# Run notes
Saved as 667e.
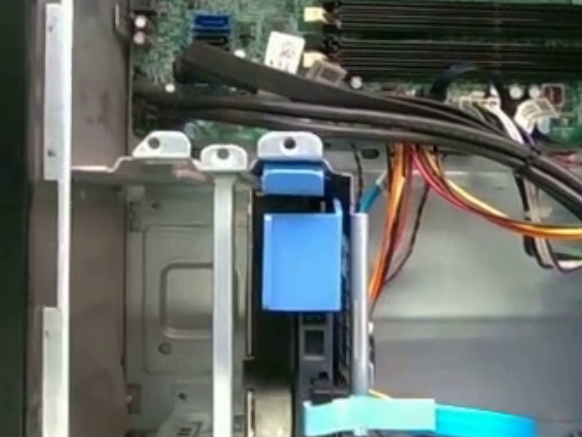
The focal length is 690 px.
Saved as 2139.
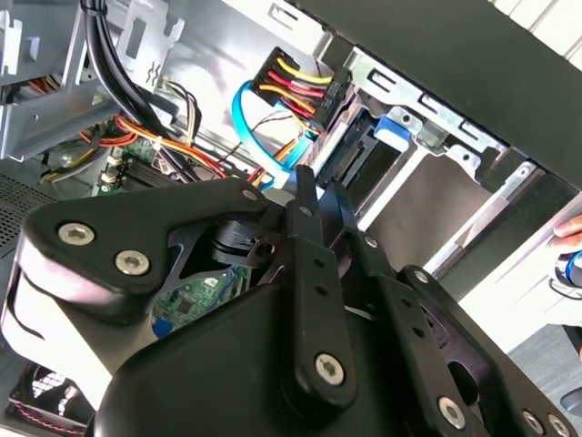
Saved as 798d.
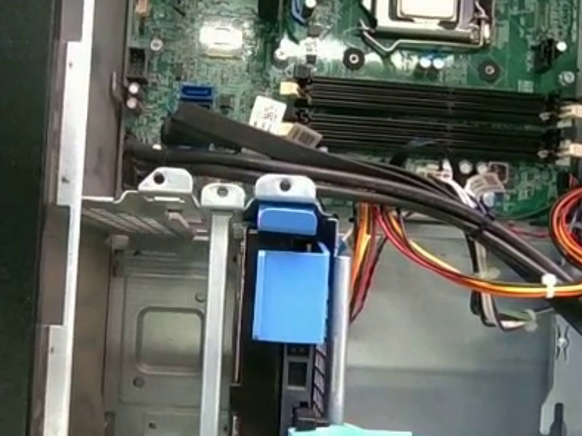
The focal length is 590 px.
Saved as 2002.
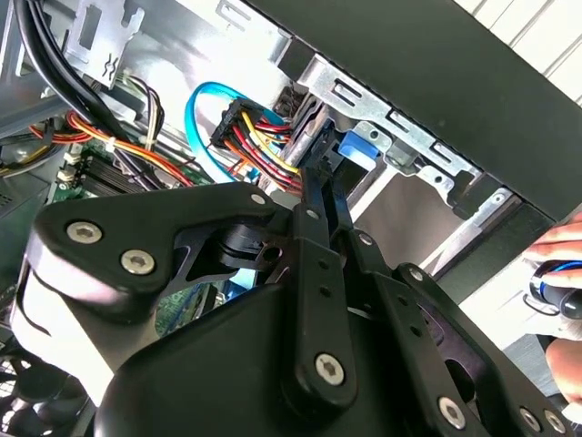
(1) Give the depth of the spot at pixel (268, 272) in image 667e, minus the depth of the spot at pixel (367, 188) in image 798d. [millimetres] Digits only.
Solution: -64
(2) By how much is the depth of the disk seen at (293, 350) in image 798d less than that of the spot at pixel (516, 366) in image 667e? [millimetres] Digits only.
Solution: 175
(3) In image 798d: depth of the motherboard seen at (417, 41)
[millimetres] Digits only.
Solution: 328
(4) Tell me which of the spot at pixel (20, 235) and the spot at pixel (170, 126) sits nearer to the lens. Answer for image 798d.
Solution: spot at pixel (20, 235)
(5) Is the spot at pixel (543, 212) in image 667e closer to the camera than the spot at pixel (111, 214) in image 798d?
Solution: No
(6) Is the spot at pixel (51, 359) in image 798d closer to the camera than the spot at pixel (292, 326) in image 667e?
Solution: Yes
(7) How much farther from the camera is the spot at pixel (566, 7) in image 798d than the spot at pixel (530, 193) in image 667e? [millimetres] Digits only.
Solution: 63
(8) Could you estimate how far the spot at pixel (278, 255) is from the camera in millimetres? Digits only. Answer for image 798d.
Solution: 167
